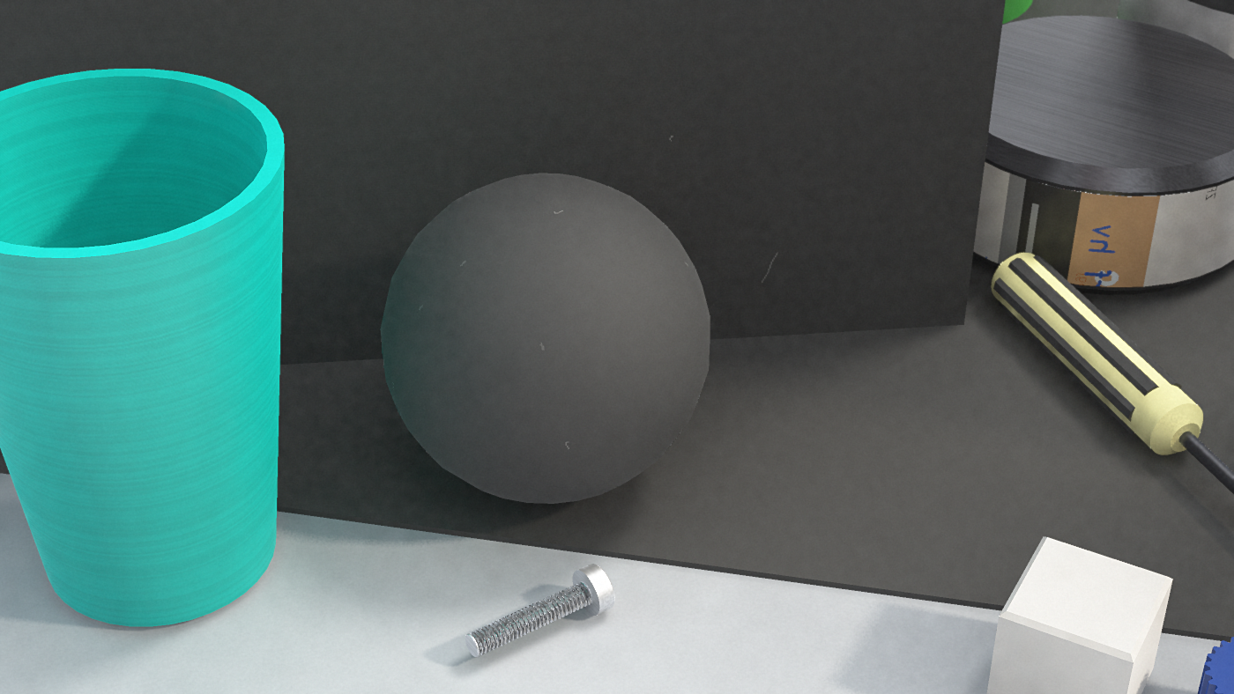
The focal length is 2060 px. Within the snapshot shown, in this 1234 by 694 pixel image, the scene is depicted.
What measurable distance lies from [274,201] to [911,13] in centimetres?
14.8

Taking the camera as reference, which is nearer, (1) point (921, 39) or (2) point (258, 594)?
(2) point (258, 594)

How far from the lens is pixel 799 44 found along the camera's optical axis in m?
0.433

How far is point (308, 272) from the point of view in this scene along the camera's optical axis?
17.85 inches

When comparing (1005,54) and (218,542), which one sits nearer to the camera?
(218,542)

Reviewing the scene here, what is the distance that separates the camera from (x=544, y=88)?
43.3 cm

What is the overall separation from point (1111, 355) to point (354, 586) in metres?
0.170

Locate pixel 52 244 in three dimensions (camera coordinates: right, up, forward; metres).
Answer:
(-0.109, 0.020, 0.397)

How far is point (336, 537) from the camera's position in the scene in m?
0.421

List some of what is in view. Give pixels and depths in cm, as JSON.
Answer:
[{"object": "cup", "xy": [142, 336], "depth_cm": 35.0}, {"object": "bolt", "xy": [547, 610], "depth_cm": 39.5}]

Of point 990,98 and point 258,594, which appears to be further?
point 990,98

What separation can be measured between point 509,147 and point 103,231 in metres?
0.089

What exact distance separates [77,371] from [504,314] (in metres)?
0.079

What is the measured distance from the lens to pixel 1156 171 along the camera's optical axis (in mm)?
471

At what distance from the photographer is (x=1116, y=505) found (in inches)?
16.87

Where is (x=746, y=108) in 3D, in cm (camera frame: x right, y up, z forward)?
(2.8, 5.1, 44.1)

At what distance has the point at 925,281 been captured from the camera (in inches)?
18.61

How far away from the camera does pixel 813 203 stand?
457 mm
